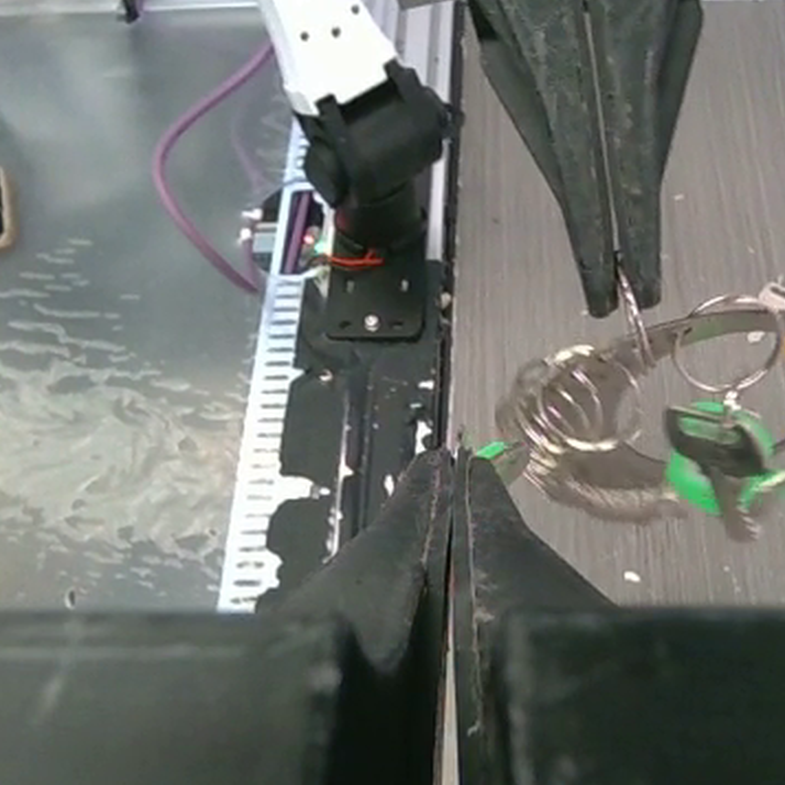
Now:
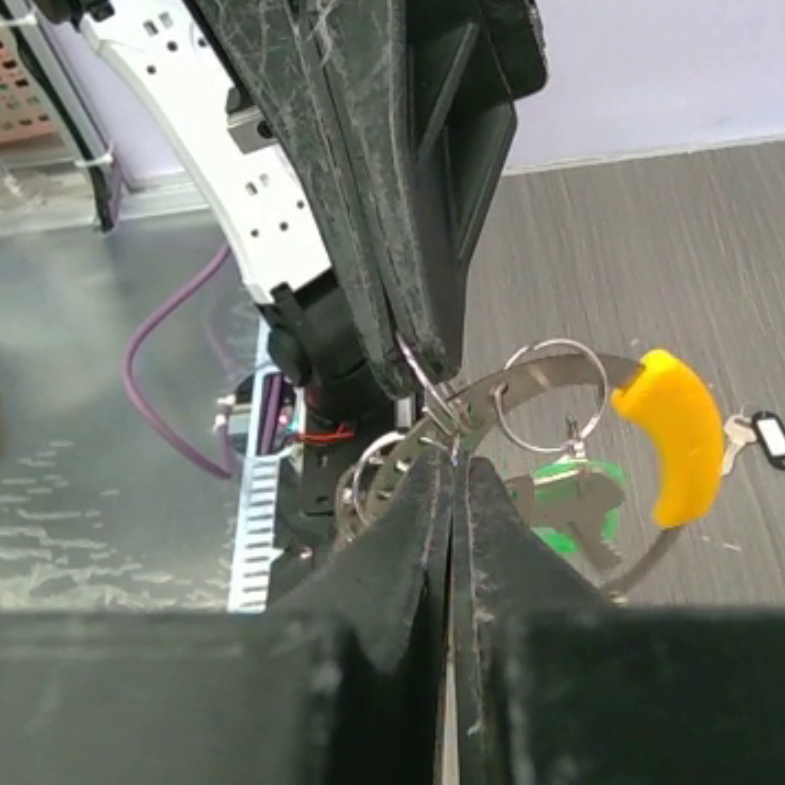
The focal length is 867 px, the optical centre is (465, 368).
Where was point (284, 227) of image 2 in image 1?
[336, 33]
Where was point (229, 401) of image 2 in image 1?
[255, 215]
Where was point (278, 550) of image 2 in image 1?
[298, 371]
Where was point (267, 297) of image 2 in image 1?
[310, 108]
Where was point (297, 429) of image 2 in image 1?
[324, 251]
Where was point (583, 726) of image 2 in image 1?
on the gripper
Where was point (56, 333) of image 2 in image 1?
[76, 126]
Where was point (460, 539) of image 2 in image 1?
on the gripper
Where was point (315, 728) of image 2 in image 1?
on the gripper
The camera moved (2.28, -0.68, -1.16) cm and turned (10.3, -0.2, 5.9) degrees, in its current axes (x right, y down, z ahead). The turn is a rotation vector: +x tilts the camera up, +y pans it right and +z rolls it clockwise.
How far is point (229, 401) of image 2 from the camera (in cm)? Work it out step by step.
Match in image 1: (255, 215)
Lens distortion: small
With the camera's turn undone = (255, 215) rotated by (-10.3, 0.2, -5.9) degrees = (254, 394)
Disparity in x = 254 - 229 = 25 px
Pixels from centre = 254 - 465 = -211 px
Depth = (focal length * move right - pixels from centre * move ahead) / disparity = (867 * 2.28 - (-211) * (-1.16)) / 25 = (1976.76 - 244.76) / 25 = 1732 / 25 = 69.3 cm
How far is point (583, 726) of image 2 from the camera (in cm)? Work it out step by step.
Match in image 1: it moves with the camera, so can't triangulate
Estimated depth ≈ 3.2 cm
